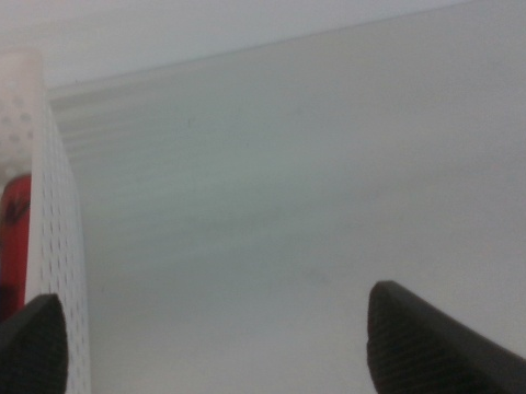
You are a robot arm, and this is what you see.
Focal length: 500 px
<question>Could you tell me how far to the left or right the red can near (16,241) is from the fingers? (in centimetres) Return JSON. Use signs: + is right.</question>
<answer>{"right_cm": -13.7}</answer>
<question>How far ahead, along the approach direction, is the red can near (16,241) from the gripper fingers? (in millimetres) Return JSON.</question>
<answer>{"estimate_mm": 218}</answer>
